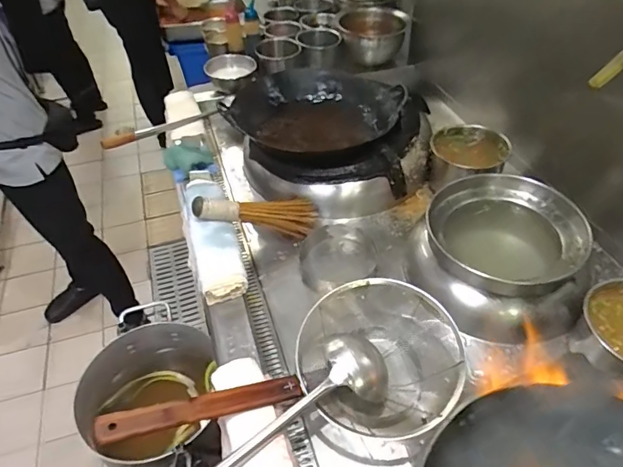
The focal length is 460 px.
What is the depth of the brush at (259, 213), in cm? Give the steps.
Edge pixels: (195, 198), (318, 222)
Real size across the line of sight: about 29.6 cm
Size in pixels = sqrt((318 - 195)^2 + (222 - 198)^2) = 125 px
Depth = focal length * real size / size in pixels = 460 * 29.6 / 125 = 108.9 cm
